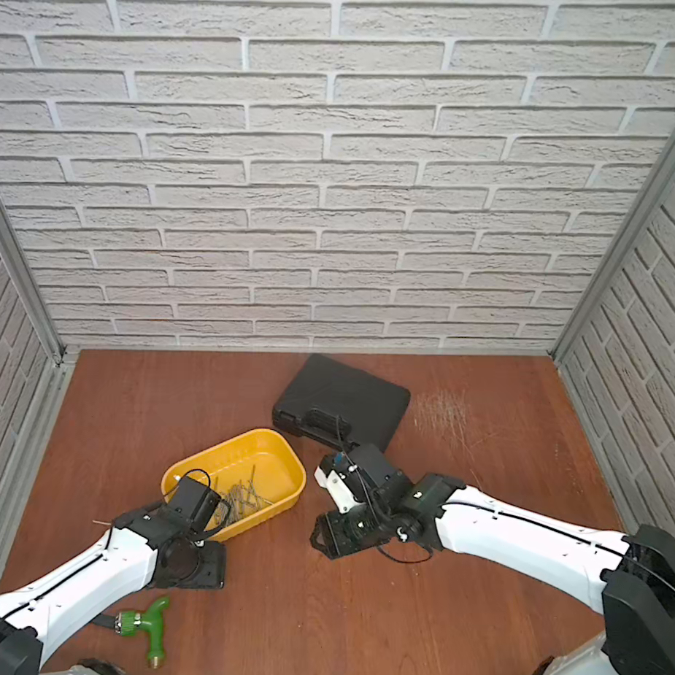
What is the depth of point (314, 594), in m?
0.881
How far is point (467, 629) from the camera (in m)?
0.849
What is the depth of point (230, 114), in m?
0.864
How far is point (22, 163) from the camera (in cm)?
92.9
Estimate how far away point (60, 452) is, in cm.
106.2
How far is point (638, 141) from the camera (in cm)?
89.4
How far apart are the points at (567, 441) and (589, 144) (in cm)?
55.2
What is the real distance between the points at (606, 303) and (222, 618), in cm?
98.8
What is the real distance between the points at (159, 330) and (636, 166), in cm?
98.9
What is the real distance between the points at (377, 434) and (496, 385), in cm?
36.0
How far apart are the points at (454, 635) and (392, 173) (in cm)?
79.0
